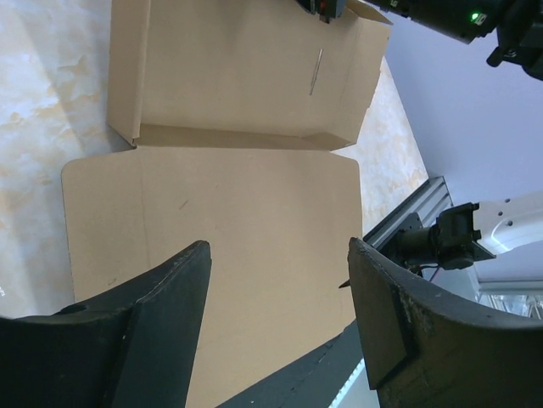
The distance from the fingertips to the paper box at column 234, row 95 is 11 in.
